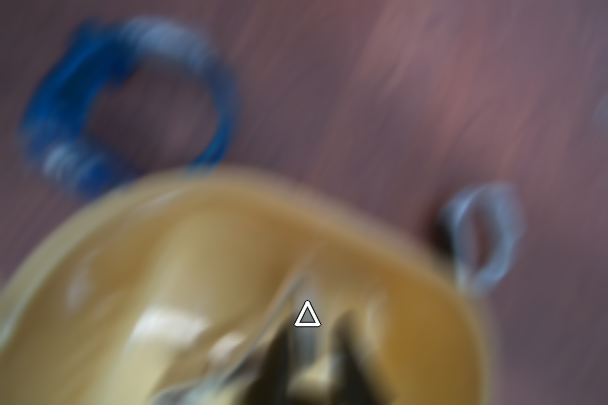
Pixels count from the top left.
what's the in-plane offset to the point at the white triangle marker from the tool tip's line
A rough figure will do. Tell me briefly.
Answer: Shift 0.00 meters left and 0.01 meters up.
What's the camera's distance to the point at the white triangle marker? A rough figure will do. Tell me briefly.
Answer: About 0.09 meters.
